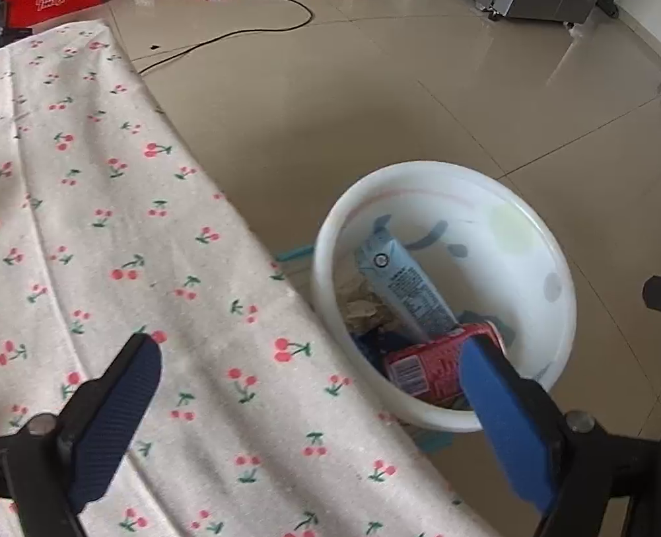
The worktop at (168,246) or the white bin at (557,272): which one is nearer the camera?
the worktop
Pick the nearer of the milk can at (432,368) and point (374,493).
point (374,493)
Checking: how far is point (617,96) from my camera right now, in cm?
around 121.8 cm
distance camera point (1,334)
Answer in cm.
around 15.5 cm
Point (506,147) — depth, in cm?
around 82.8 cm
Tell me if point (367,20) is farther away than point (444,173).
yes
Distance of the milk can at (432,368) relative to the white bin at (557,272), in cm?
around 11.5 cm
